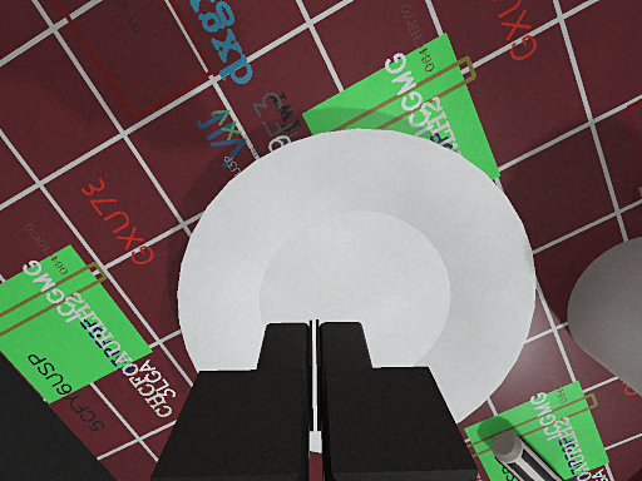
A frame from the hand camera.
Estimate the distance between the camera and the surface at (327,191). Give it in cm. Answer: Its depth is about 19.0 cm.
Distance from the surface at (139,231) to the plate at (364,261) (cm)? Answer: Just about 13.0 cm.
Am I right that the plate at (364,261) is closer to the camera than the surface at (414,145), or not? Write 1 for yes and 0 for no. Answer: 0
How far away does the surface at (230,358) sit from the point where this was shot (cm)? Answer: About 21.4 cm.
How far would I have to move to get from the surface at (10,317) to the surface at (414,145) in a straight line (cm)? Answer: Close to 25.6 cm.
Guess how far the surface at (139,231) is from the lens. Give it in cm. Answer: Approximately 20.3 cm.
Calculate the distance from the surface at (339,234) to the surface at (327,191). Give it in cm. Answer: My estimate is 2.7 cm.
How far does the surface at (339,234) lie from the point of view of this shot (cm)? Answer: Roughly 20.2 cm.
